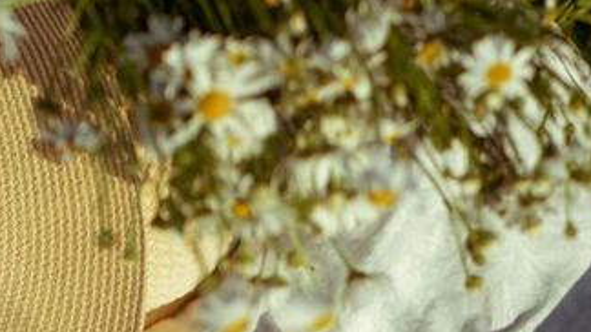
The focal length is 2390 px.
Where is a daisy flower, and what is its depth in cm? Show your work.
Pixel: (216, 97)
Edge pixels: (146, 145), (274, 59)
Span in pixels = √((274 - 146)² + (145 - 59)²) = 154 px
Actual span ≈ 5.9 cm
Depth = focal length · actual span / span in pixels = 2390 · 5.9 / 154 = 91.6 cm
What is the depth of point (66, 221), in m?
1.151
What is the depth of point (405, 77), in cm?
94.5
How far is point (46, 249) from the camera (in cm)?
115.6
